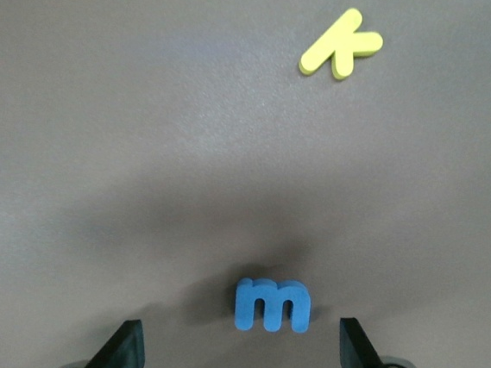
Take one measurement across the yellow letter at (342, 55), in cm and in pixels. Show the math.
Actual size ~ 1.9 cm
Edges: (323, 33), (353, 68)
Size in pixels = sqrt((353 - 323)**2 + (68 - 33)**2) = 46 px
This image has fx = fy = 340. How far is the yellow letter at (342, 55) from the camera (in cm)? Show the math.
Distance from the camera = focal length * actual size / size in pixels = 340 * 1.9 / 46 = 14.0 cm
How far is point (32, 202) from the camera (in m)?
0.155
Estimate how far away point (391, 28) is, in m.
0.149
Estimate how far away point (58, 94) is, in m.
0.148
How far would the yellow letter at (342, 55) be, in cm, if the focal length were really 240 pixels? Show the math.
Distance from the camera = focal length * actual size / size in pixels = 240 * 1.9 / 46 = 9.9 cm
